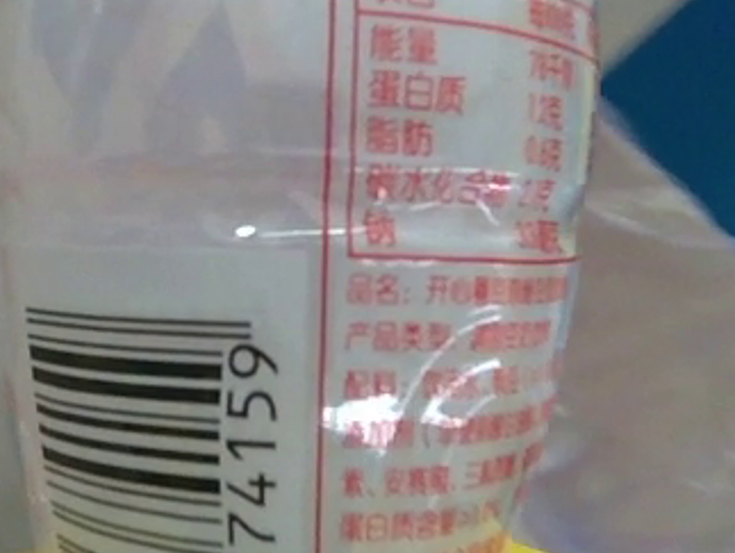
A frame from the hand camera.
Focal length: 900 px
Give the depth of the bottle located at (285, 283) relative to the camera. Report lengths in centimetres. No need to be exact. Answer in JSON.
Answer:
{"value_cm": 5}
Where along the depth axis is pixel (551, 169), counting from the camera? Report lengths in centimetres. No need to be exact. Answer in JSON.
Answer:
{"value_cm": 6}
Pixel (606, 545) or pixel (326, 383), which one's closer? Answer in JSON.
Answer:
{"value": "pixel (326, 383)"}
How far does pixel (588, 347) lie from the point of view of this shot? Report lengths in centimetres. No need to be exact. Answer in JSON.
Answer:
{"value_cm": 43}
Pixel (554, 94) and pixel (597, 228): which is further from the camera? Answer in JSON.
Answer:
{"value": "pixel (597, 228)"}
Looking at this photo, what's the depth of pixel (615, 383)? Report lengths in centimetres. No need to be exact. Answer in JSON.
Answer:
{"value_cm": 42}
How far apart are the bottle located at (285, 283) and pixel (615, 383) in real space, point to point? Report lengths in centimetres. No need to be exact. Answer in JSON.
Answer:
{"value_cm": 39}
